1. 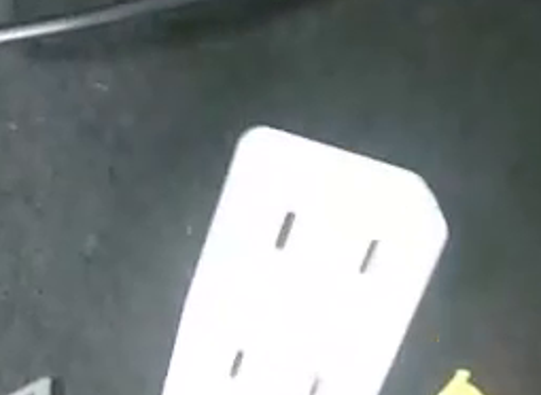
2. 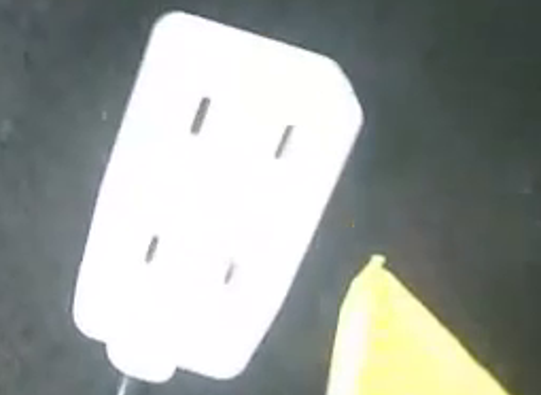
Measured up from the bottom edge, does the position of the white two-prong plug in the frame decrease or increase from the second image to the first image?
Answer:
decrease
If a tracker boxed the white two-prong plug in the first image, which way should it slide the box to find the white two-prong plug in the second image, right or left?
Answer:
left
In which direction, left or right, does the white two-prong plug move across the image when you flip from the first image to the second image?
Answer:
left
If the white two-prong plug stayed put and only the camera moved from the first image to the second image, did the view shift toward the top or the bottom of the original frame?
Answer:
the bottom
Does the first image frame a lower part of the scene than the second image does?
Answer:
no
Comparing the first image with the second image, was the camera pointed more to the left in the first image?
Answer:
yes
